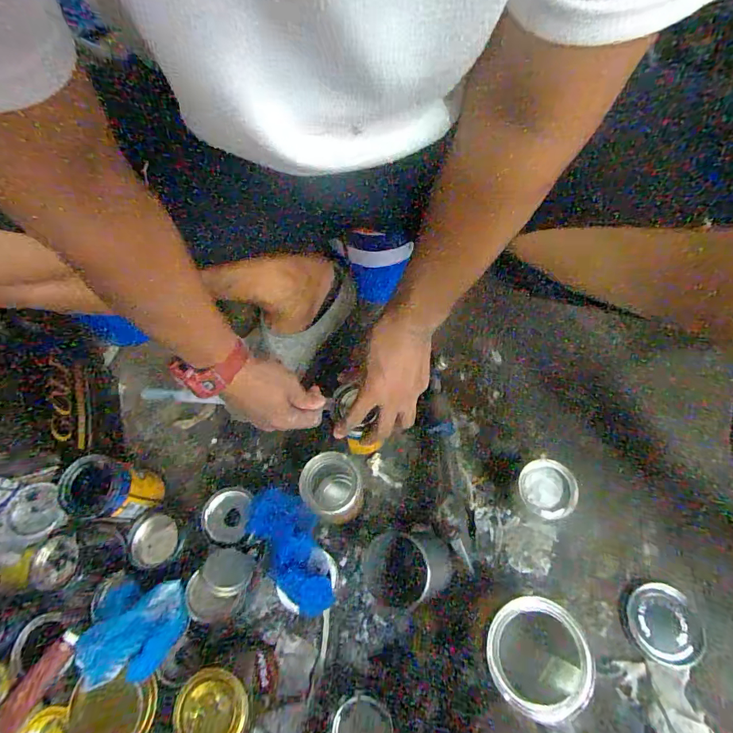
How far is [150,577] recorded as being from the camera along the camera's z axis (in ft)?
1.68

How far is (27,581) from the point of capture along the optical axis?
50.7 cm

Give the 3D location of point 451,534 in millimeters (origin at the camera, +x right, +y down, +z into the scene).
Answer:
(118, 234, 591)

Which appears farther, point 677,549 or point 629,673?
point 677,549

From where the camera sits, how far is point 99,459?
54.8 cm

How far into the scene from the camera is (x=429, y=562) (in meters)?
0.58

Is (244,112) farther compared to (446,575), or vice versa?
(446,575)

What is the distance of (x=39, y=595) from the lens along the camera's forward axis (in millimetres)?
507

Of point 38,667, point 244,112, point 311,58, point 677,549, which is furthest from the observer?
point 677,549

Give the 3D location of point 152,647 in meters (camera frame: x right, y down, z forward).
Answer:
(-0.235, 0.308, 0.465)

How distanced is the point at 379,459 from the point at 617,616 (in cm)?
37.0

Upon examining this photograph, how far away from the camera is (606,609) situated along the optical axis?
56.3 centimetres

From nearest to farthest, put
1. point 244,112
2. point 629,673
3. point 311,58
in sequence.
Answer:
point 311,58, point 244,112, point 629,673

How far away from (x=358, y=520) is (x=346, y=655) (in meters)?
0.16

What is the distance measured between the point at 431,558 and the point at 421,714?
0.563ft

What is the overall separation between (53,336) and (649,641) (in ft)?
2.74

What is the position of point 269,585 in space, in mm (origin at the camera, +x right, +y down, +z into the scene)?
(-126, 285, 553)

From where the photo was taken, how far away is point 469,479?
1.987 ft

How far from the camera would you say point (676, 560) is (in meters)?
0.57

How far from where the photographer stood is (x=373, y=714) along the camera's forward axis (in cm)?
50.7

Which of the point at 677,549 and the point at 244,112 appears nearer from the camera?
the point at 244,112

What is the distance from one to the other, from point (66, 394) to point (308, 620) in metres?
0.42

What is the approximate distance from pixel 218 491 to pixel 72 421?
201 mm
